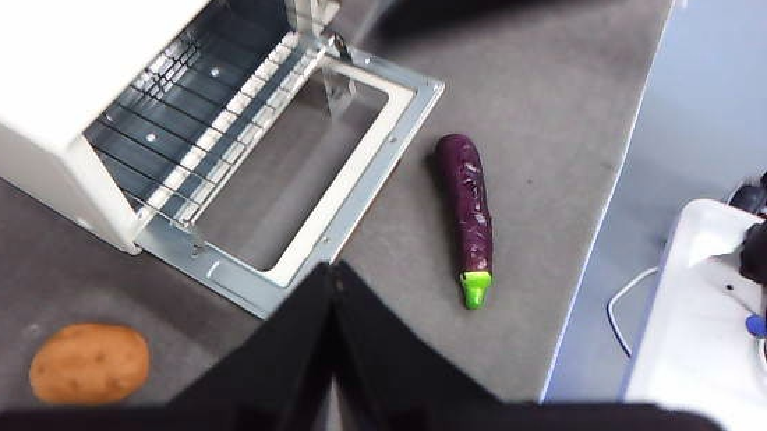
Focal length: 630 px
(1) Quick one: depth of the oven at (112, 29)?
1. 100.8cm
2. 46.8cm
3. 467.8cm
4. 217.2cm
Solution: 2.
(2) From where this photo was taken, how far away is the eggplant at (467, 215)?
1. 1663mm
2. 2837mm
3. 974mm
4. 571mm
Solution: 4.
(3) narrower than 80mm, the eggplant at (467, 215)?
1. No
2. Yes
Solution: 2.
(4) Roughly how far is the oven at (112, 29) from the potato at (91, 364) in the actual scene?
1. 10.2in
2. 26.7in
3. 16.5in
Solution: 1.
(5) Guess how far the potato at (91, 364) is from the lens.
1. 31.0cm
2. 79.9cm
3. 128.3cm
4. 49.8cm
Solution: 4.
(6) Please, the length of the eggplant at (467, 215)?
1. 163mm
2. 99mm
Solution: 1.
